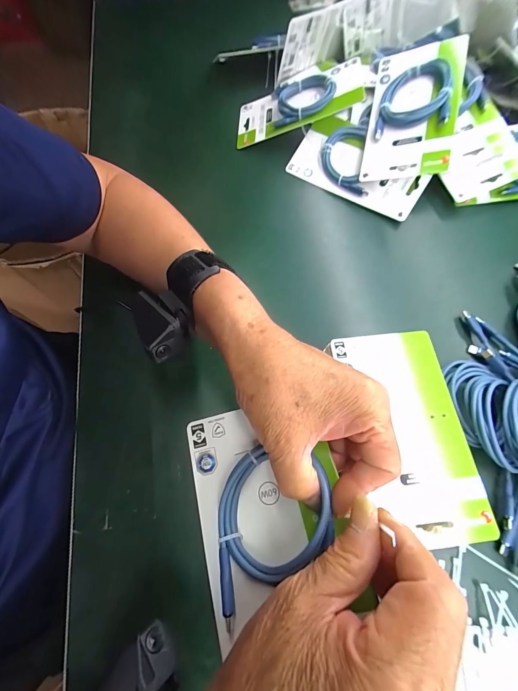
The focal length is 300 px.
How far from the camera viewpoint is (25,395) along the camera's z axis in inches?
9.52

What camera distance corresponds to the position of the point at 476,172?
376 millimetres

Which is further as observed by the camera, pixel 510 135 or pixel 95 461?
pixel 510 135

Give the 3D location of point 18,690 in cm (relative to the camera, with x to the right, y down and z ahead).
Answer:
(-24.8, 35.6, 30.5)

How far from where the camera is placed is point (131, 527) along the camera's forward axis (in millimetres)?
257

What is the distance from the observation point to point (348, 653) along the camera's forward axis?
11.4 cm

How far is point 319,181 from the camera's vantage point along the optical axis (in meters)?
0.417

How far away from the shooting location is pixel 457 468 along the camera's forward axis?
0.823 feet

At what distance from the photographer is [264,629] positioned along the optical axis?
0.139 metres

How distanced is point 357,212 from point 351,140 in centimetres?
10.2

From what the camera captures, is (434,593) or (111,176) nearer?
(434,593)

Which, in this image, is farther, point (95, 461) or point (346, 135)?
point (346, 135)

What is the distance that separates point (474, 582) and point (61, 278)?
30.64 inches

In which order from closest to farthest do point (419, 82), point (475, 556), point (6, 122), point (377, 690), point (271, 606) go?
1. point (377, 690)
2. point (271, 606)
3. point (6, 122)
4. point (475, 556)
5. point (419, 82)

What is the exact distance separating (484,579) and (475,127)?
504mm

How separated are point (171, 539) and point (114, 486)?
0.069 m

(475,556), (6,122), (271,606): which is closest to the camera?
(271,606)

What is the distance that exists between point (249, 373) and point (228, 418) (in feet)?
0.219

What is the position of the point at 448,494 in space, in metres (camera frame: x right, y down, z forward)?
(0.156, 0.123, 0.244)

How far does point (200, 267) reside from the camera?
0.219m

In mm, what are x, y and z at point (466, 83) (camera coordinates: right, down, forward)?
(262, -331, 374)

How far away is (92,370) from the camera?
300 millimetres

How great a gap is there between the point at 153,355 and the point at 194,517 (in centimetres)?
15.2
